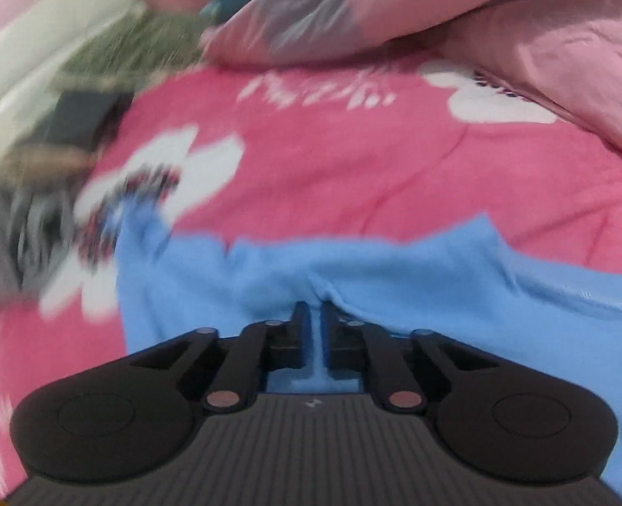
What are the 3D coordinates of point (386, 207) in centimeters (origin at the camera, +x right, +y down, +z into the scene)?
(4.5, -2.6, 17.8)

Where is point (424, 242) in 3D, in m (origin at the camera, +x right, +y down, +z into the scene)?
(0.050, -0.004, 0.129)

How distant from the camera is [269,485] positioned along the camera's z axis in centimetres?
3.7

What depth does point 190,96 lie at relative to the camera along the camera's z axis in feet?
1.275

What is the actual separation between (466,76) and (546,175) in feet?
0.515

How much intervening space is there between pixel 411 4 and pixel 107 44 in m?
0.700

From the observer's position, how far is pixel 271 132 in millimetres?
256

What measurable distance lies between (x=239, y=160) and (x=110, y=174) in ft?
0.696

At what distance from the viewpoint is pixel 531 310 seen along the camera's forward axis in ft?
0.360

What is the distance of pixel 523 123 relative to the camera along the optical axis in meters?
0.186

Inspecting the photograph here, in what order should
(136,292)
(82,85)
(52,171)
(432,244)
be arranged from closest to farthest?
(432,244), (136,292), (52,171), (82,85)

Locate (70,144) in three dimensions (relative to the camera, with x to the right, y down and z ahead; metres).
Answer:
(-0.343, -0.147, 0.321)

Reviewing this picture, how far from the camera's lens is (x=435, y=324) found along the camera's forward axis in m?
0.117

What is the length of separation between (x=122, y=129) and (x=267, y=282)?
45.1 centimetres

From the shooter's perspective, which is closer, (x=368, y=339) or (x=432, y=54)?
(x=368, y=339)

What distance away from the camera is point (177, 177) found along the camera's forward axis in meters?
0.261

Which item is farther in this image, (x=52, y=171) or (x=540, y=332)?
(x=52, y=171)

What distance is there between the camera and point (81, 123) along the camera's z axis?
349mm

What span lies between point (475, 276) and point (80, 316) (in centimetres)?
27.2

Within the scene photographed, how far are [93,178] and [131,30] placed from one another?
1.452ft

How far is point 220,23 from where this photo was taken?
52.7 cm

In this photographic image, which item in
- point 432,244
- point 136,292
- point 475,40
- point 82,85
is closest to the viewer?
point 432,244

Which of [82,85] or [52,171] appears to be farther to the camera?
[82,85]
